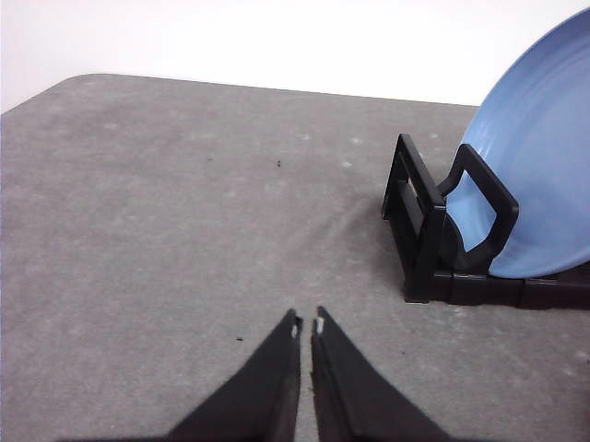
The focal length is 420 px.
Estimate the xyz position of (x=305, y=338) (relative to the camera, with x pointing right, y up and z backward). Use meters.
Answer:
(0.000, -0.031, -0.111)

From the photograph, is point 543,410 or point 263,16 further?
point 263,16

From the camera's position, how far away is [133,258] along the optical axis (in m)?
0.314

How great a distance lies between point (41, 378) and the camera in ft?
0.737

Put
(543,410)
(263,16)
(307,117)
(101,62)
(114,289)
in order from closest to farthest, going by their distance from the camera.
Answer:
(543,410)
(114,289)
(307,117)
(263,16)
(101,62)

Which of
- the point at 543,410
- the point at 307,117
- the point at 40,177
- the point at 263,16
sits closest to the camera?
the point at 543,410

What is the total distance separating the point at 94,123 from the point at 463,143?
1.431ft

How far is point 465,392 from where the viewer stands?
238 mm

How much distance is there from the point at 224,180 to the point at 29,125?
274 millimetres

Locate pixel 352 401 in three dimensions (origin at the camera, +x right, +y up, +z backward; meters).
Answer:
(0.008, -0.034, -0.078)

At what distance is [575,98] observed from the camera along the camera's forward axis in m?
0.308

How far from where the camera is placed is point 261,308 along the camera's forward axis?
0.921ft

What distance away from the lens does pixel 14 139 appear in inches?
18.71

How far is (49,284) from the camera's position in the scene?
28.5 centimetres

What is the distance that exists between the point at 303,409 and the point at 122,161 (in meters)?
0.337

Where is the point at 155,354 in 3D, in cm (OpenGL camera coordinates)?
(-8.8, -7.8, -24.3)

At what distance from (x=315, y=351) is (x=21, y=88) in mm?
853

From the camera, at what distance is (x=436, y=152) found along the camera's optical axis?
537 millimetres

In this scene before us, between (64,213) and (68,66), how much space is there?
48.2 centimetres

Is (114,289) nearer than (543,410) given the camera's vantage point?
No

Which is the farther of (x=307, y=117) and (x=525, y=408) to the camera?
(x=307, y=117)

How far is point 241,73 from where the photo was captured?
705mm

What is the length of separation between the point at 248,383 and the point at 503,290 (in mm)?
258
